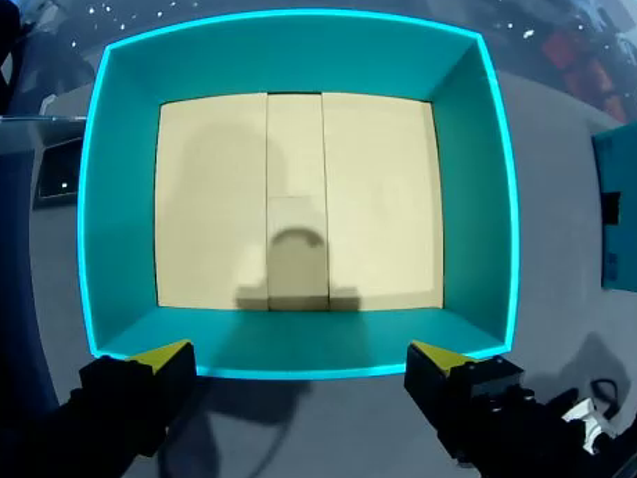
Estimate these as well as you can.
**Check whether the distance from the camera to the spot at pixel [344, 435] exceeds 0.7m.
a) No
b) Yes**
a

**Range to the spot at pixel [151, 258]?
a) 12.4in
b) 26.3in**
a

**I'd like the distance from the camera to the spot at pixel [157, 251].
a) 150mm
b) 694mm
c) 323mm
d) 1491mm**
c

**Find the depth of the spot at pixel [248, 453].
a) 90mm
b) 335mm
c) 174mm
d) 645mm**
b

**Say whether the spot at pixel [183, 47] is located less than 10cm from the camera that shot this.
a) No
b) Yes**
a

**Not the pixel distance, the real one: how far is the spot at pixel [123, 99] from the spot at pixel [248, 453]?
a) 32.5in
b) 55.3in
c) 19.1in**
c

